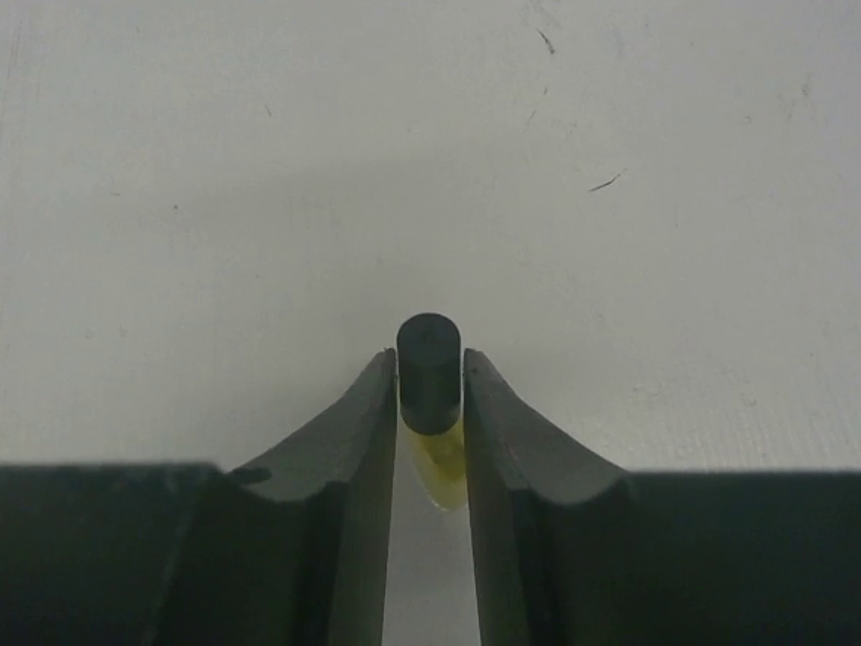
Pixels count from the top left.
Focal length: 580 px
### gripper aperture needed for the black round cap in centimetres? Answer in JSON.
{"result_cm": 1.4}

### Checking: how far is the black round cap from my camera right now in centimetres? Answer in JSON.
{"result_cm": 13.2}

